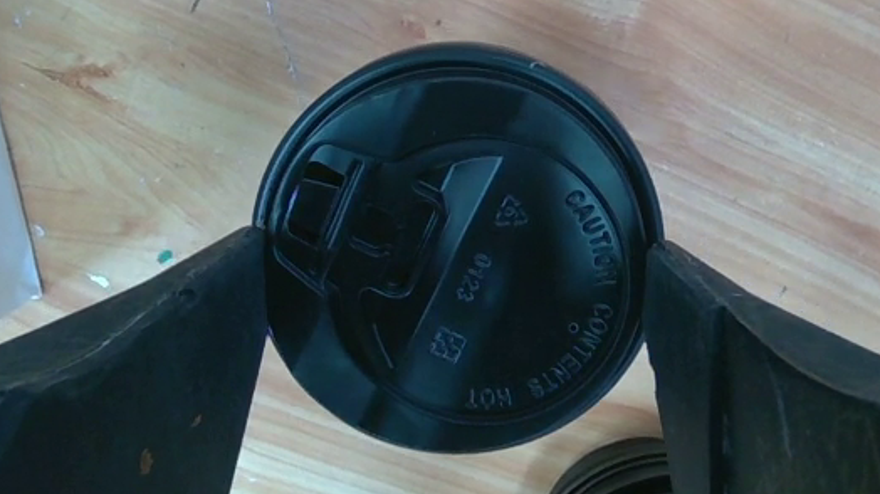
Prompt: What would you say the width of the black cup lid at (459,207) is?
Response: About 7.9 cm.

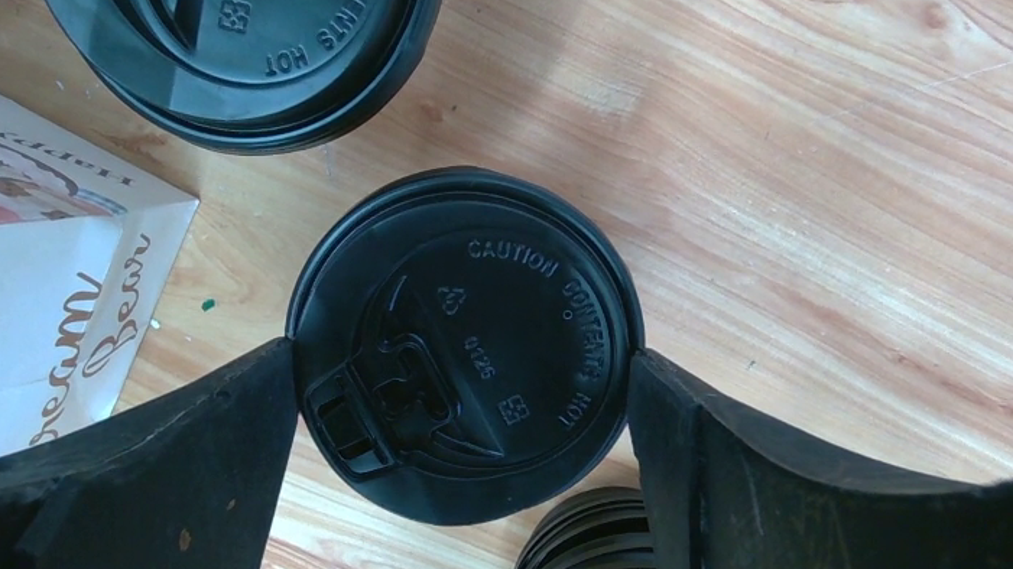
Prompt: What would you say the width of the black lid at (464,314) is?
Response: About 8.3 cm.

